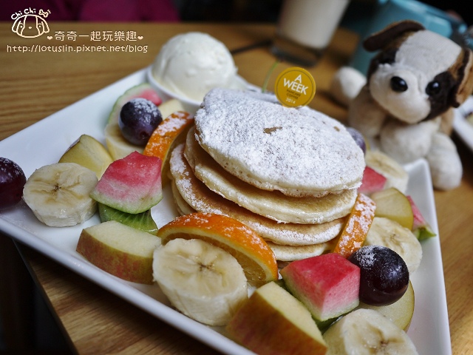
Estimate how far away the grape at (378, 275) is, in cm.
17.5
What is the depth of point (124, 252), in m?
0.162
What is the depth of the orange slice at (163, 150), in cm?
23.0
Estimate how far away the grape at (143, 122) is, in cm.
22.4
